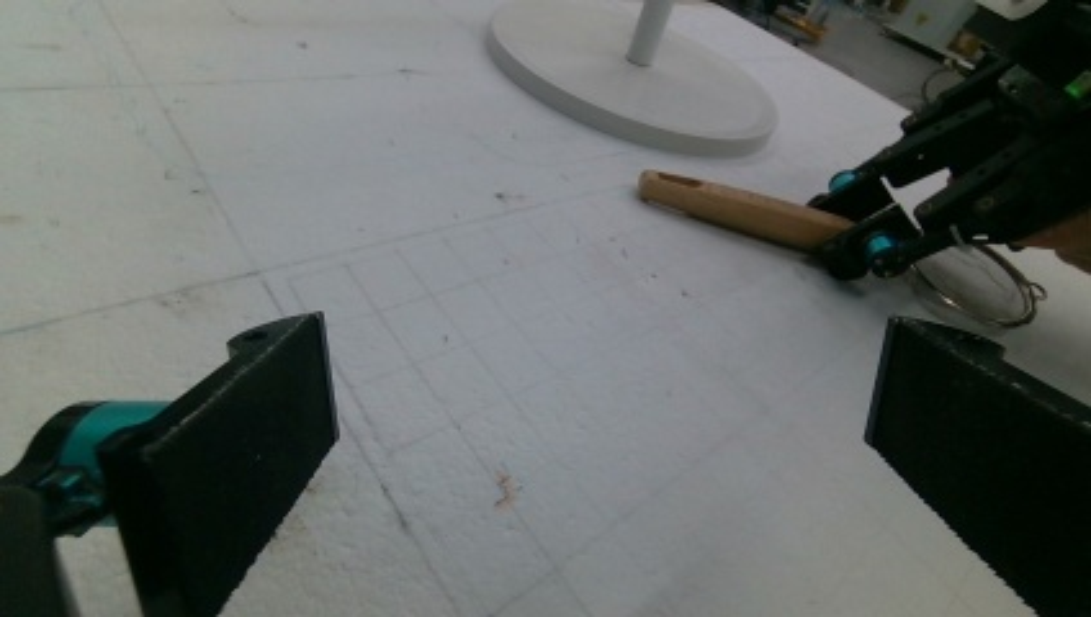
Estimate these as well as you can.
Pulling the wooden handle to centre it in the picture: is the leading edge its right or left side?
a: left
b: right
a
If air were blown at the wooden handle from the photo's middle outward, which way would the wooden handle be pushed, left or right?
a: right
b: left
a
